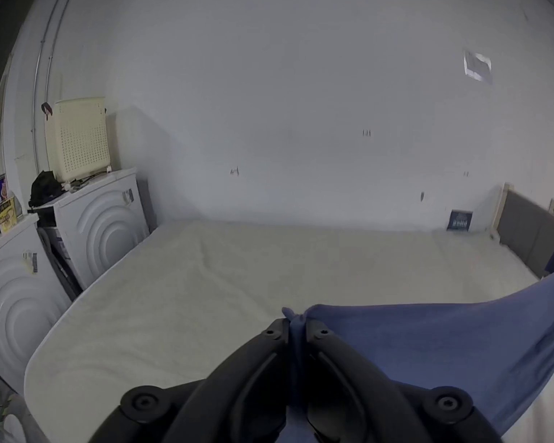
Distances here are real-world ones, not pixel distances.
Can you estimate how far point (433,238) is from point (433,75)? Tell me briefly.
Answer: Roughly 826 mm.
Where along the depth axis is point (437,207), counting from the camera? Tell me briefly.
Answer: I'd estimate 886 mm.
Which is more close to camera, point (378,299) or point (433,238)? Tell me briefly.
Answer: Going with point (378,299).
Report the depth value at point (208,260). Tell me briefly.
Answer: 740 mm from the camera.
